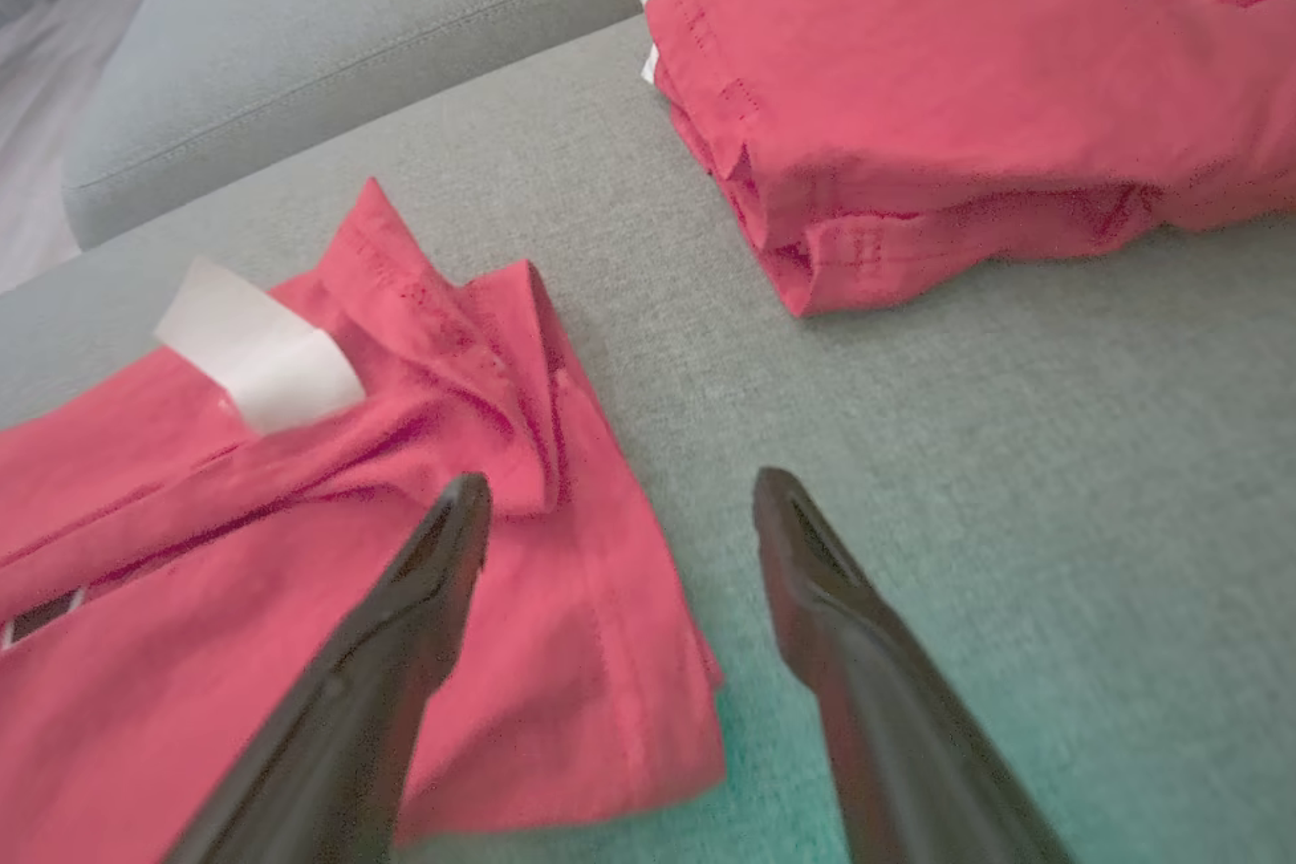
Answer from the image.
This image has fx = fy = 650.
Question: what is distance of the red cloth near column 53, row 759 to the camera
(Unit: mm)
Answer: Approx. 137 millimeters.

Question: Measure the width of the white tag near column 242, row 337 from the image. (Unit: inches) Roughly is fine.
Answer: Approx. 1 inch.

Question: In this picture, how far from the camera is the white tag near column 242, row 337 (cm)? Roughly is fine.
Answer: Approx. 16 centimeters.

